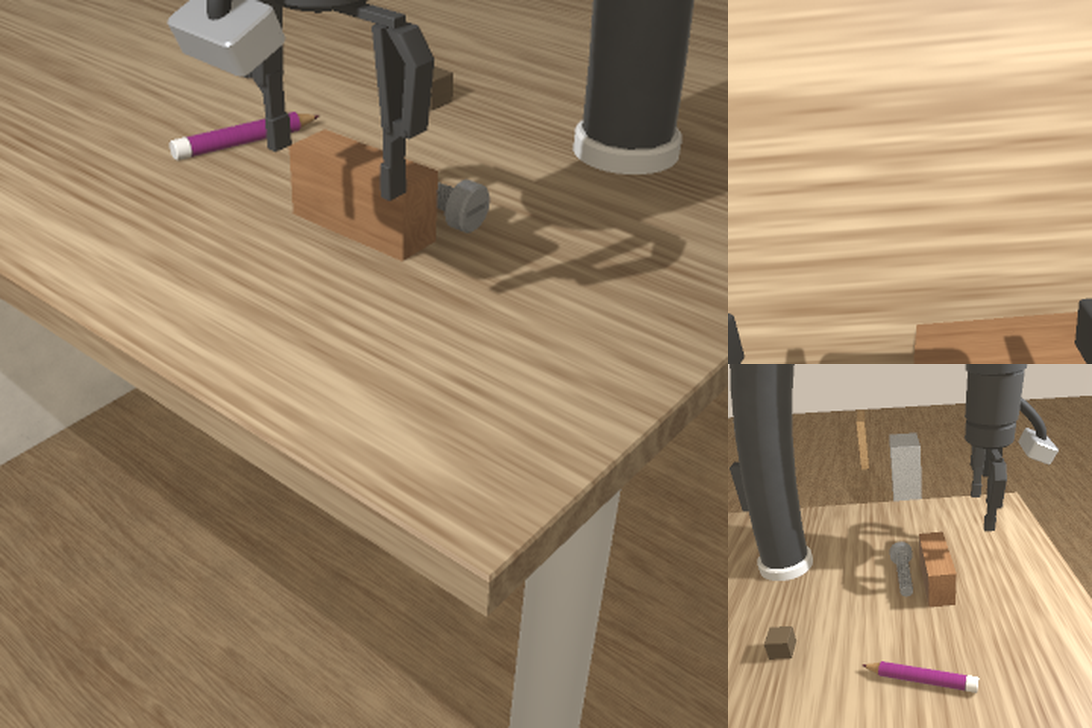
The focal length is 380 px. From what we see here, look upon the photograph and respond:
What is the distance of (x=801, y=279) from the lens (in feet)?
0.69

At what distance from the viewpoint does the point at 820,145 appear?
0.19m

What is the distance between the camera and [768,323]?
217mm

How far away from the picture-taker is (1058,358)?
16.7 cm
